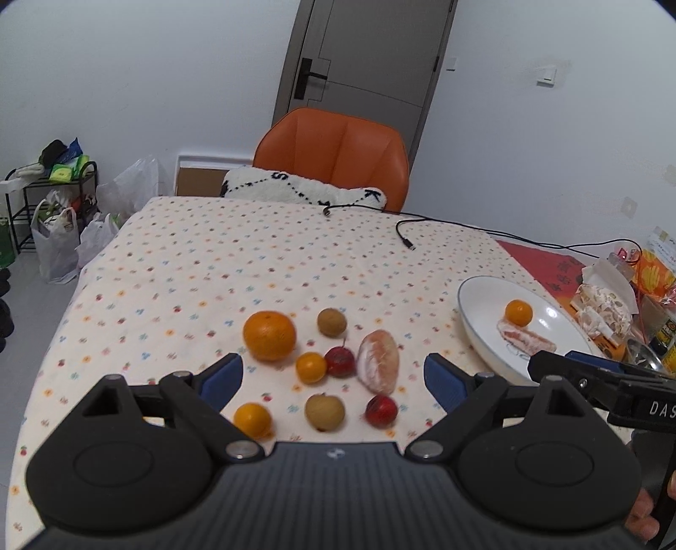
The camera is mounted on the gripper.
Which of these is tinier in real life, the small orange fruit at 268,333 or the brown round fruit at 332,323?

The brown round fruit.

Depth relative to the camera, the small orange fruit at 268,333 vs the white plate at 484,296: closer or farther?

Closer.

To put the small orange fruit at 268,333 where the white plate at 484,296 is, should it go right or left in the photo?

Right.

